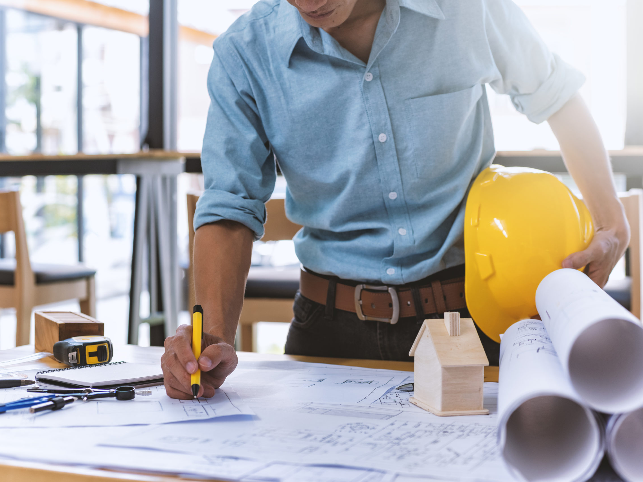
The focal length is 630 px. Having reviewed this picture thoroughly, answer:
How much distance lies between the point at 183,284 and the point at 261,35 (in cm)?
229

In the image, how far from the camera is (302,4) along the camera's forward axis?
0.94 m

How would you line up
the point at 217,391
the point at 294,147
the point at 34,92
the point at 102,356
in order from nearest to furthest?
the point at 217,391, the point at 102,356, the point at 294,147, the point at 34,92

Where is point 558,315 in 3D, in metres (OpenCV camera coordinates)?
(0.21, 0.07, 0.56)

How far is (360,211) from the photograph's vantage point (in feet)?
3.77

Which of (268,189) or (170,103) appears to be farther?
(170,103)

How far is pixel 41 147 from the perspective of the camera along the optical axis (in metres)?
4.28

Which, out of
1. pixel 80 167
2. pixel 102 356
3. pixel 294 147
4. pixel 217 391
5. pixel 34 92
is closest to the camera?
pixel 217 391

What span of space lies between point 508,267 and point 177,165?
244cm

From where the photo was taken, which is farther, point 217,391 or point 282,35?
point 282,35

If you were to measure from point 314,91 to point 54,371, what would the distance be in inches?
24.2

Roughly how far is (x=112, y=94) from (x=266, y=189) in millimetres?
3490

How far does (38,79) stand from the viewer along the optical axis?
4262 millimetres

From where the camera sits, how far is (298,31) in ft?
3.55

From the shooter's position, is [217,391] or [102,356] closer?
[217,391]

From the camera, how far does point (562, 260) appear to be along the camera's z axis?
3.03 feet

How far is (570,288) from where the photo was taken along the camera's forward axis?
0.59 metres

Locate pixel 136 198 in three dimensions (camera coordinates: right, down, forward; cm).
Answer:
(-90, -21, 305)

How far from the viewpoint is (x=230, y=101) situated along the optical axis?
1124 millimetres

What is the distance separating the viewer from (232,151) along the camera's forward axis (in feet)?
3.62

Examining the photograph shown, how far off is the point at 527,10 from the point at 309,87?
2732mm

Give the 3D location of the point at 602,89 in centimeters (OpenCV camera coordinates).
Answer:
(145, -78, 323)

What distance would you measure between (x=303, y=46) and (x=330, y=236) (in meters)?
0.35
